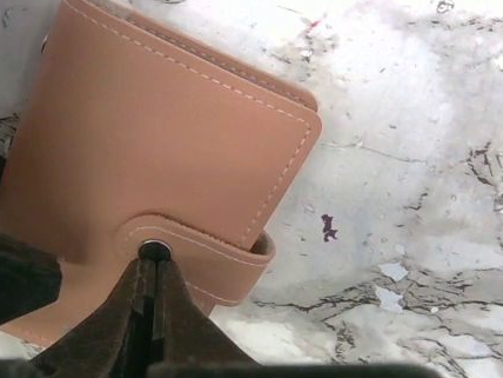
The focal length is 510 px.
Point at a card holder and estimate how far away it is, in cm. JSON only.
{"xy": [167, 134], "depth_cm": 13.3}
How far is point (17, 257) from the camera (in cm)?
11.8
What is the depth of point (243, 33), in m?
0.138
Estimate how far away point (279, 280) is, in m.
0.168
